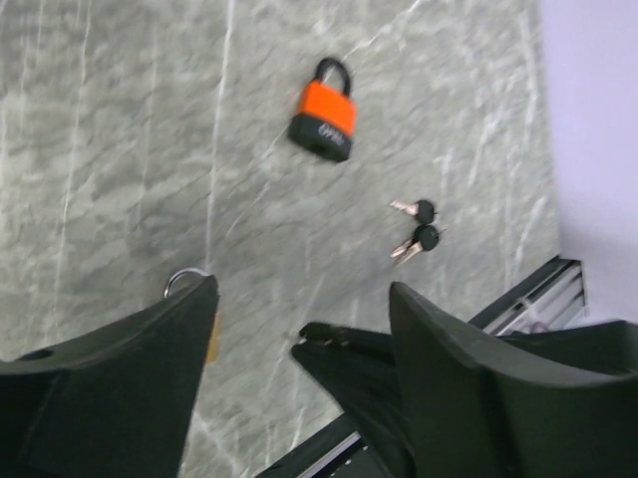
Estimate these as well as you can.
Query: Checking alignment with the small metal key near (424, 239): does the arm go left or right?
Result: right
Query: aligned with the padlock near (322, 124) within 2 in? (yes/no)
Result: Yes.
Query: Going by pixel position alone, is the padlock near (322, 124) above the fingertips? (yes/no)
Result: Yes.
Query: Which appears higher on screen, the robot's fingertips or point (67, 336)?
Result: The robot's fingertips.
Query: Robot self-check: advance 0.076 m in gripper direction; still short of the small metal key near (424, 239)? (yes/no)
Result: Yes.
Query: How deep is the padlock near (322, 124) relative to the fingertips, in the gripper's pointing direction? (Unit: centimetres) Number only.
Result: 14.5
